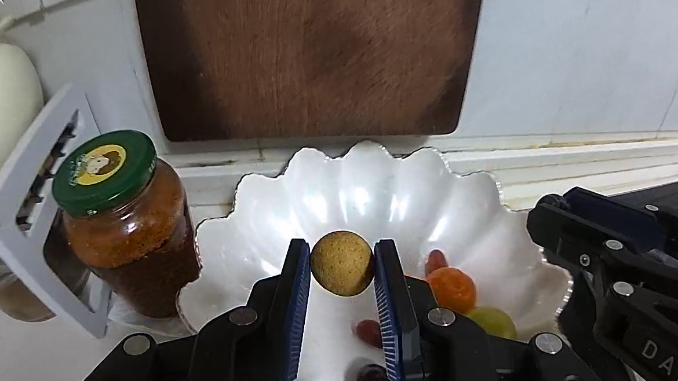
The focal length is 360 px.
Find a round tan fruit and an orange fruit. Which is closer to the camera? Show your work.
Round tan fruit: pixel (341, 262), depth ≈ 11.3 cm
Orange fruit: pixel (453, 284), depth ≈ 25.1 cm
Compare the depths: 11.3 < 25.1
Answer: round tan fruit
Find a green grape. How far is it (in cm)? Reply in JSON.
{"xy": [494, 319], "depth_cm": 21.4}
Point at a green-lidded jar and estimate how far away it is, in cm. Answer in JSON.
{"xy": [131, 223], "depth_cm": 19.8}
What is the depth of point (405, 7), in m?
0.245
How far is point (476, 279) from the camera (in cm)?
28.8
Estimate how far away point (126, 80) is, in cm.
28.5
